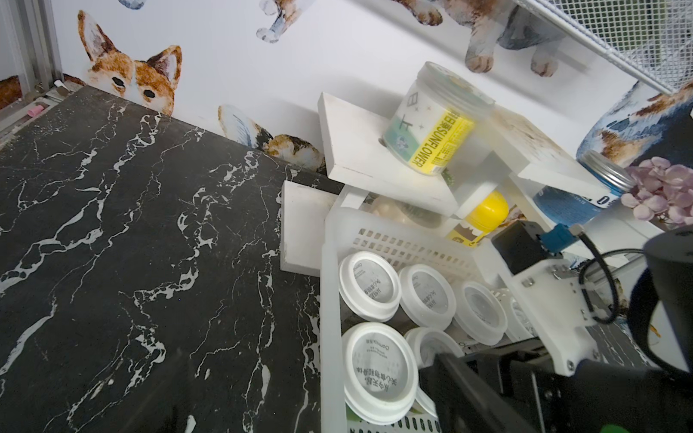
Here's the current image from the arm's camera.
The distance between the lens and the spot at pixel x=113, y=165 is 0.337 m.
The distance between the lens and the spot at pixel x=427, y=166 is 0.328 m.
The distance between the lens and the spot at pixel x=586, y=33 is 0.313 m.
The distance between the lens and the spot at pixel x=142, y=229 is 0.305 m.
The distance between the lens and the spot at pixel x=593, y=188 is 0.349 m.
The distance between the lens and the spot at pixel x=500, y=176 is 0.397 m.
